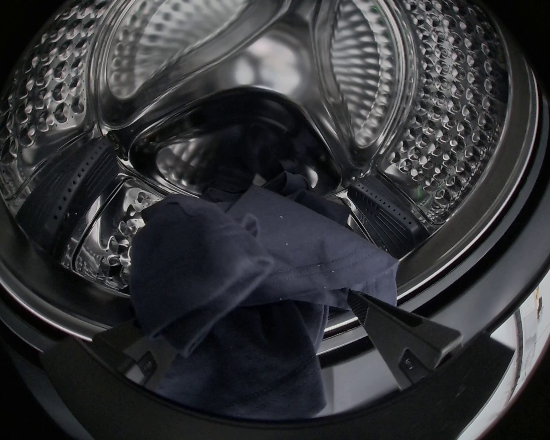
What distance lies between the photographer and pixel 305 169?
0.260m

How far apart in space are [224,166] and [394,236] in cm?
28.6

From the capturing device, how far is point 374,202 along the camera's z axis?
0.208 meters

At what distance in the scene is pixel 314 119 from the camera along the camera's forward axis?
172 millimetres

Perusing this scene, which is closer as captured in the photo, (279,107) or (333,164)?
(279,107)

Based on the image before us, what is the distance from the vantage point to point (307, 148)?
0.218 metres

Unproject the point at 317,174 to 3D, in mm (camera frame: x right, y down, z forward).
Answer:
(82, -87, 272)

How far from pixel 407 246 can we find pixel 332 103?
217 mm

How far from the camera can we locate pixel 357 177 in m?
0.272

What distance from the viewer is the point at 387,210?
0.615ft

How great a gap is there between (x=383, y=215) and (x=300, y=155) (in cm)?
16.3

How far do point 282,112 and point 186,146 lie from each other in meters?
0.143

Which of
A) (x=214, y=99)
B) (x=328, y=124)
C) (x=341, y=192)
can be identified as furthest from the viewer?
(x=341, y=192)

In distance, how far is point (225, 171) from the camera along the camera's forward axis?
0.240 m

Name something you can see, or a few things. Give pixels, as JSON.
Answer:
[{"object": "perforated steel drum", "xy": [447, 114]}]

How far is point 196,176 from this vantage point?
0.233m

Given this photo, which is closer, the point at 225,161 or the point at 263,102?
the point at 263,102

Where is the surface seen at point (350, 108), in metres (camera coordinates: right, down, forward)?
(0.114, -0.168, 0.177)
